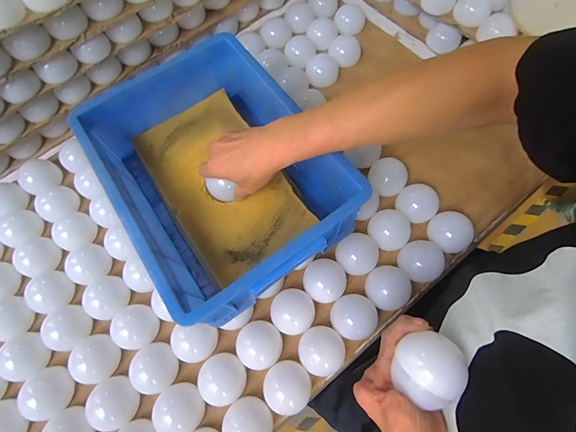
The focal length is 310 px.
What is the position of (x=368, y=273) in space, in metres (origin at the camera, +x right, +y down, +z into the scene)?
(0.125, 0.089, 0.481)

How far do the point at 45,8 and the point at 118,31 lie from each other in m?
0.11

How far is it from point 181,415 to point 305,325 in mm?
201

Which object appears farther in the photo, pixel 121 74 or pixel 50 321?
pixel 121 74

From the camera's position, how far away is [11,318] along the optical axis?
1.548ft

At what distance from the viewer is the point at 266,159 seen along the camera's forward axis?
355mm

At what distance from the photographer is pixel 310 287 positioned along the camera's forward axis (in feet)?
1.52

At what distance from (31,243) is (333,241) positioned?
1.621 ft

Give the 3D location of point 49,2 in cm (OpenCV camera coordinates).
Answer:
(-35.4, -31.6, 46.1)

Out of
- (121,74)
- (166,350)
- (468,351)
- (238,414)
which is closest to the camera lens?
(468,351)

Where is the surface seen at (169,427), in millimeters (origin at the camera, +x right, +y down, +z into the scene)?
(-153, 274, 401)

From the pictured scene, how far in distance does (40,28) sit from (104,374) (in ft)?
1.78

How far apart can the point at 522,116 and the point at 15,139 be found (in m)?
0.76

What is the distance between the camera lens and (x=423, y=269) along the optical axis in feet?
1.53

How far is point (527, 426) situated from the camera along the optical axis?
22.4 centimetres

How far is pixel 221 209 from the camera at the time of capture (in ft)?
1.50

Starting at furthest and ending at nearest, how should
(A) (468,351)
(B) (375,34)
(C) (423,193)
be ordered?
(B) (375,34)
(C) (423,193)
(A) (468,351)

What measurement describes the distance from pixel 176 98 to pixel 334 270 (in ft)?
1.21

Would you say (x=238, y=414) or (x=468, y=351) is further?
(x=238, y=414)

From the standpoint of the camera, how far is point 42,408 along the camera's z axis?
42.1 cm

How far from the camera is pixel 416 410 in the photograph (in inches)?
11.23

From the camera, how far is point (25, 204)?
1.805 ft

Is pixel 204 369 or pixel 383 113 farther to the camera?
pixel 204 369
